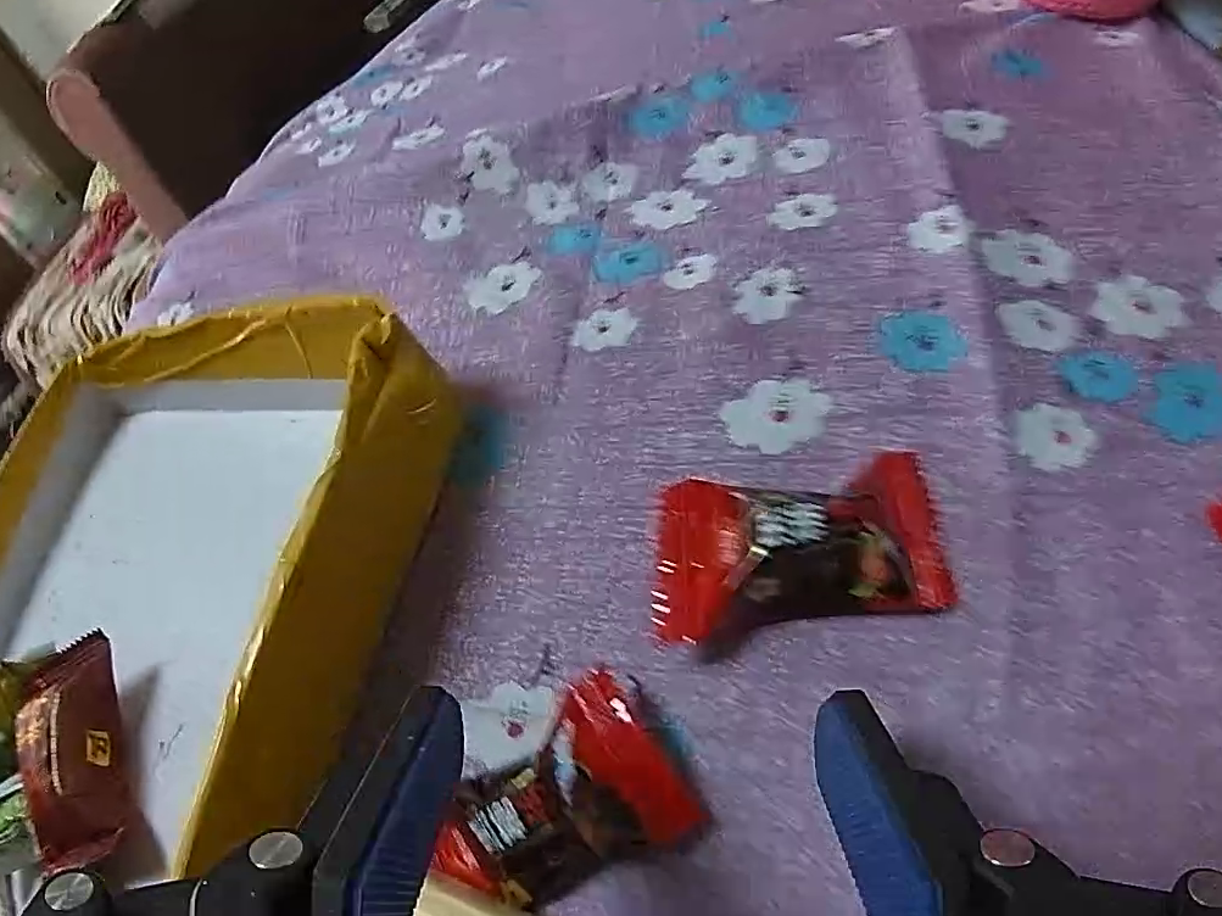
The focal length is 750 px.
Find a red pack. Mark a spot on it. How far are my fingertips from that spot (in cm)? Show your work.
Where the fingertips would meet: pixel (638, 717), depth ≈ 12.9 cm
Red pack: pixel (743, 558), depth ≈ 14.8 cm
Ahead = object depth − fingertip depth = 14.8 − 12.9 = 1.9 cm
Right of the fingertips ≈ 2.1 cm
Down from the fingertips ≈ -2.7 cm
Total distance = √(ahead² + right² + down²) = √(1.9² + 2.1² + (-2.7)²) = 3.9 cm
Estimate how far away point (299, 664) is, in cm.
15.3
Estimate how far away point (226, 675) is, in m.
0.193
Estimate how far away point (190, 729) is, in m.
0.187
